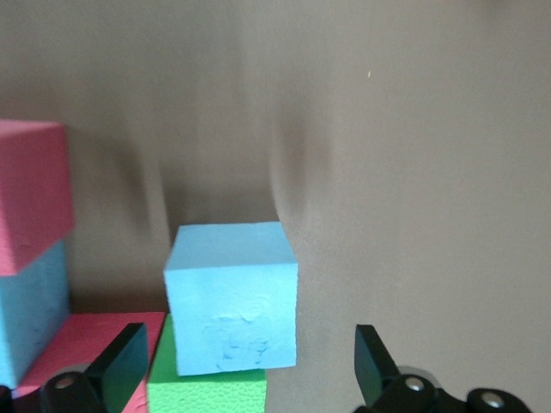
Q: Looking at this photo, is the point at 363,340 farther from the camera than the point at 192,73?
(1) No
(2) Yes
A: 1
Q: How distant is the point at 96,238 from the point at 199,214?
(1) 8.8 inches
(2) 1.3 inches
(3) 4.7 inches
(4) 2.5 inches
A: 4
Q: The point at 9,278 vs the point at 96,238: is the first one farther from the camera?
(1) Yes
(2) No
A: 2
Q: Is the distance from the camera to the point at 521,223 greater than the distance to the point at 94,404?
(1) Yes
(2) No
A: 1
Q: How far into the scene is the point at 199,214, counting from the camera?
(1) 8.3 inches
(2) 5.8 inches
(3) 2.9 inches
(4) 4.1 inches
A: 1
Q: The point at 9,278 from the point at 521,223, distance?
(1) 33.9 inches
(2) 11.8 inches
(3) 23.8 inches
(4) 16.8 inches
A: 2
